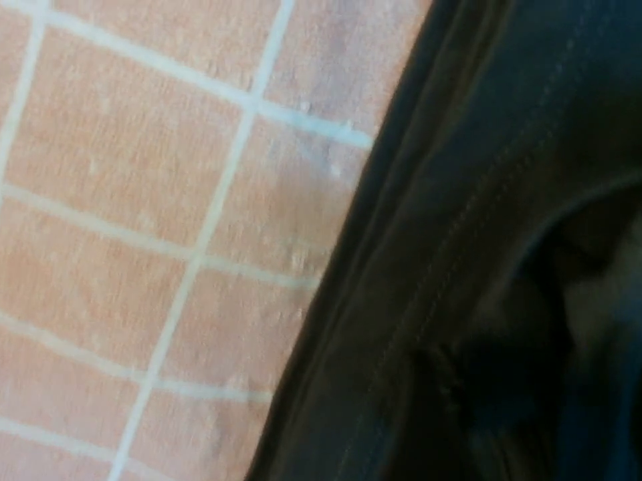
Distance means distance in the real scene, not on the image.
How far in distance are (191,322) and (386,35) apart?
0.294ft

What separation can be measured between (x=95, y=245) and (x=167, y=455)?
72 mm

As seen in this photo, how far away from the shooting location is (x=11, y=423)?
176 mm

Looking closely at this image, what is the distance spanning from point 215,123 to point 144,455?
0.348 ft

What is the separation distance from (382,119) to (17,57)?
0.274 feet

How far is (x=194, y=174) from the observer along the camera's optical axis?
14.8 cm

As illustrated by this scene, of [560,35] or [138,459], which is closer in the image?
[560,35]

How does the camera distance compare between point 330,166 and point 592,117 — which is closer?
point 592,117

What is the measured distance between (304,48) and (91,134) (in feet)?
0.18

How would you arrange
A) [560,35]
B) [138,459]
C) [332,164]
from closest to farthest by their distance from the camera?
[560,35] < [332,164] < [138,459]

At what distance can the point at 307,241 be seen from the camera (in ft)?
0.52

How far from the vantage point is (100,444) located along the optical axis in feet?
0.59

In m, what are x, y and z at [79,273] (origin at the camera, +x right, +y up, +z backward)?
(-0.062, -0.009, -0.157)

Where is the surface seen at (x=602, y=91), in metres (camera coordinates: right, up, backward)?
(0.058, 0.031, -0.125)

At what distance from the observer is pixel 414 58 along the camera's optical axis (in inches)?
5.43

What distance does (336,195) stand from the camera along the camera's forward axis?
0.503 feet

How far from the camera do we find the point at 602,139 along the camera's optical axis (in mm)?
126

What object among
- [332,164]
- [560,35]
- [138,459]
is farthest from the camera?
[138,459]

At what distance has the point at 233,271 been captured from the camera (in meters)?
0.16

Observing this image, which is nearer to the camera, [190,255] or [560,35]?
[560,35]

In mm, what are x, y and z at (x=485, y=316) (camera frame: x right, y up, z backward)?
(36, -17, -132)

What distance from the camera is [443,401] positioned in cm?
9.6

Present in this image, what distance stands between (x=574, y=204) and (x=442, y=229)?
0.092 feet
